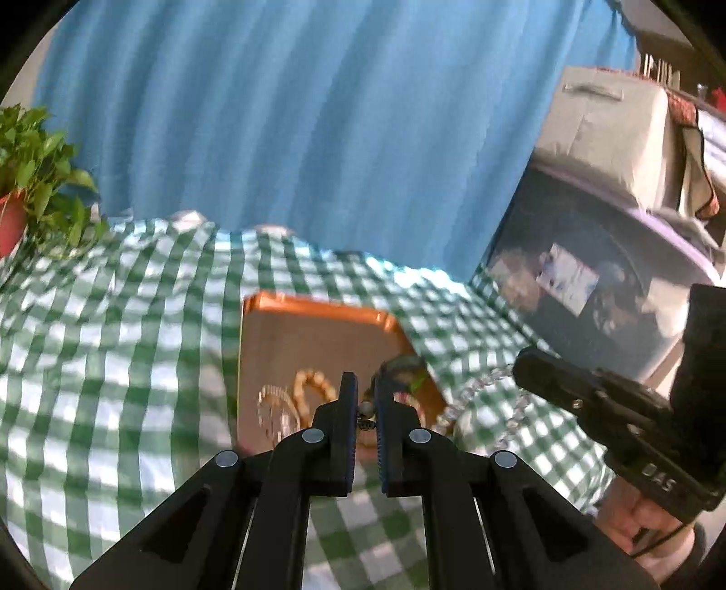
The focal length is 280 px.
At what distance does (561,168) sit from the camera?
19.42 inches

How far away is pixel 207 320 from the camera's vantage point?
0.314 metres

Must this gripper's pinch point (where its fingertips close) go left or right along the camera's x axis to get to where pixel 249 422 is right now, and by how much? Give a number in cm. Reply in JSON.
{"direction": "left", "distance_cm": 11.2}

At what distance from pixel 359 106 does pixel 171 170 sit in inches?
15.22

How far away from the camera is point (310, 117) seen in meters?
0.459

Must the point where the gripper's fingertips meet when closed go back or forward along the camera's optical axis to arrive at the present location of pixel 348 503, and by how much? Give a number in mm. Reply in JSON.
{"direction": "forward", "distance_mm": 76}

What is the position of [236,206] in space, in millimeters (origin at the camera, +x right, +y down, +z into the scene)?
(-255, -201, 489)

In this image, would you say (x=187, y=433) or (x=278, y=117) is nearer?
(x=187, y=433)

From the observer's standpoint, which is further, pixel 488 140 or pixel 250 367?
pixel 488 140

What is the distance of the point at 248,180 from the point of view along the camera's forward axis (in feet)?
1.542

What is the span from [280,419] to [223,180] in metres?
0.460

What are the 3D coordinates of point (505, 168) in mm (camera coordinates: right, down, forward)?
(350, -343, 566)

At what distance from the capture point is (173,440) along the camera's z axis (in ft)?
0.593

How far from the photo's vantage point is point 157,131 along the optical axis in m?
0.325

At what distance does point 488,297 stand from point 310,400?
0.616m

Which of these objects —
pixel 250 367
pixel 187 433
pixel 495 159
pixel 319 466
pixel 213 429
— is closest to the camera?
pixel 319 466

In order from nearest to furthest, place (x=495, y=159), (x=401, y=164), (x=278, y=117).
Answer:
(x=278, y=117)
(x=401, y=164)
(x=495, y=159)

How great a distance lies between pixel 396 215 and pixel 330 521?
565mm

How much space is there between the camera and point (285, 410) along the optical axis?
26.6 cm

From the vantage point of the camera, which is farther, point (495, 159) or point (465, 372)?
point (495, 159)

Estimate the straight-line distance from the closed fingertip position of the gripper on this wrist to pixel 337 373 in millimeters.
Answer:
223

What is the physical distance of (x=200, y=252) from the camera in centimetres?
43.7

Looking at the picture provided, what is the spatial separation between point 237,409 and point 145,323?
0.164 metres

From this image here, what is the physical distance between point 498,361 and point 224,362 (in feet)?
1.561

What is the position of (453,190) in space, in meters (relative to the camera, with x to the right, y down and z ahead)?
(0.206, -0.268, 0.578)

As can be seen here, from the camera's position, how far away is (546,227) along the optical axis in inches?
23.11

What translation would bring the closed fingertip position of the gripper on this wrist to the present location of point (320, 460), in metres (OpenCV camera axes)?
(-0.013, 0.012, -0.056)
